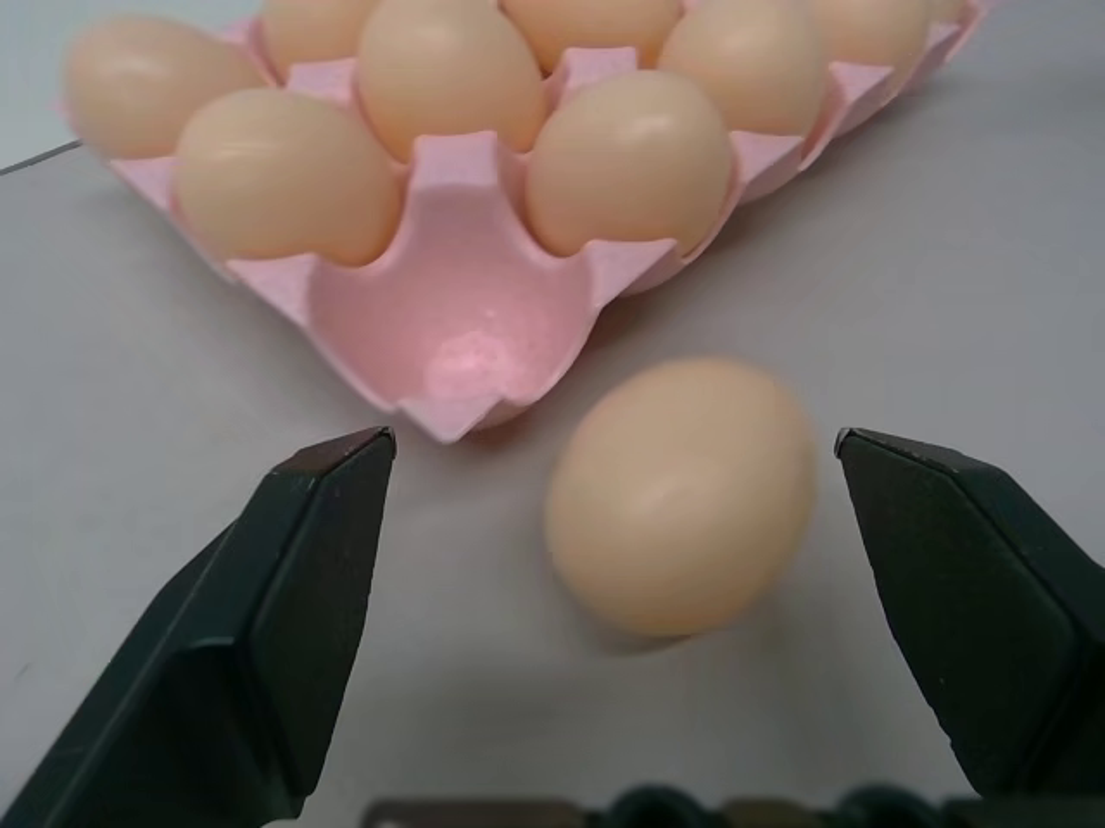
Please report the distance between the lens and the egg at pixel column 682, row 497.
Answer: About 9.1 cm
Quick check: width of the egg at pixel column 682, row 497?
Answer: About 4.6 cm
